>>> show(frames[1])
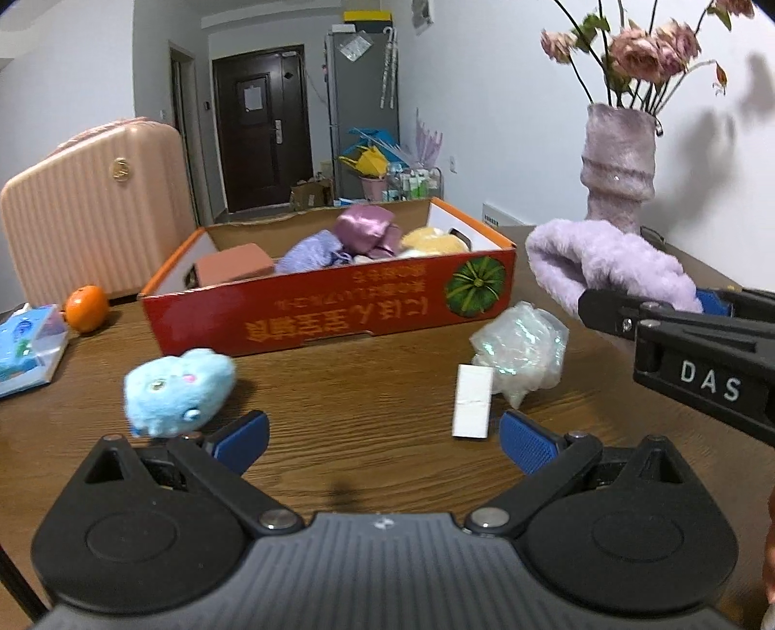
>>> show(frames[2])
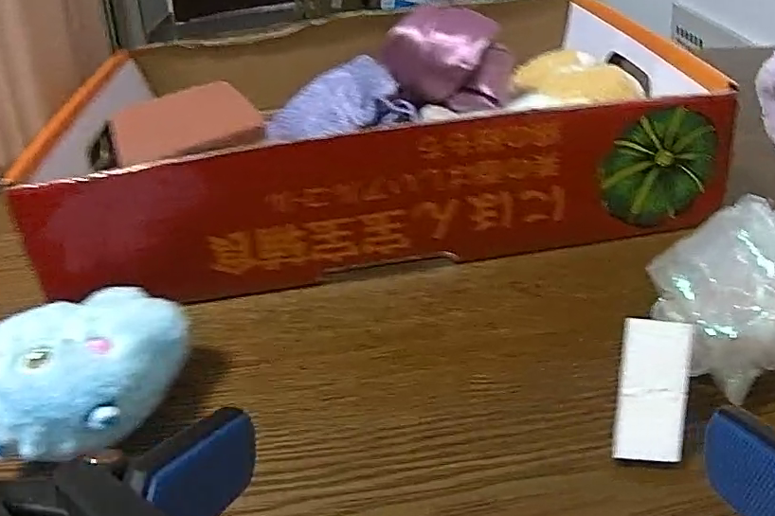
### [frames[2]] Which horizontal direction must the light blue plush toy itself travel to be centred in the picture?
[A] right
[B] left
A

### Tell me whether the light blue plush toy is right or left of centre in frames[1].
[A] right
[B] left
B

